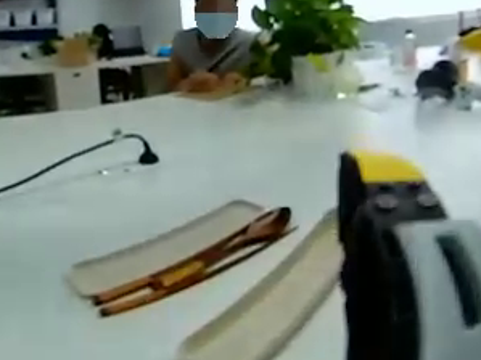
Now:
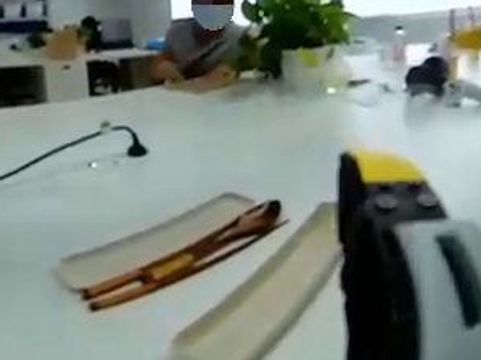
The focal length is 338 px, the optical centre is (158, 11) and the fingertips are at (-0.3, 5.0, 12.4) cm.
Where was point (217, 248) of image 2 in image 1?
[227, 255]
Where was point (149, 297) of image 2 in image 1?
[159, 303]
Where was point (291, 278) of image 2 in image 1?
[299, 284]
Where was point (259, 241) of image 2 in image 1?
[269, 248]
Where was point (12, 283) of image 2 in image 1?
[23, 289]
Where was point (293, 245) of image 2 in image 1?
[302, 251]
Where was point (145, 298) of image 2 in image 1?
[155, 304]
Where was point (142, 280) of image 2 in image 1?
[152, 286]
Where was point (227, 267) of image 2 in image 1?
[236, 274]
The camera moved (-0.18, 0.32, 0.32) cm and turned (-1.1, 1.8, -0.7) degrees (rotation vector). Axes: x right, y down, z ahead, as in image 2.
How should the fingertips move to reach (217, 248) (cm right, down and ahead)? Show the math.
In image 1: (227, 255)
Lens distortion: too large to triangulate
Depth by eye: about 27.9 cm
Right of the camera: about 6.1 cm
Down from the camera: about 24.3 cm
From the fingertips = (right, down, depth) - fingertips = (6.1, 24.3, 27.9) - (-0.3, 5.0, 12.4) = (6.4, 19.3, 15.5) cm
Between the fingers? no
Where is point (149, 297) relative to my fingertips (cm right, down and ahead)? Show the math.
In image 1: (159, 303)
Lens distortion: too large to triangulate
Depth by eye: about 20.9 cm
Right of the camera: about -0.7 cm
Down from the camera: about 24.4 cm
From the fingertips = (right, down, depth) - fingertips = (-0.7, 24.4, 20.9) - (-0.3, 5.0, 12.4) = (-0.4, 19.4, 8.5) cm
Between the fingers? no
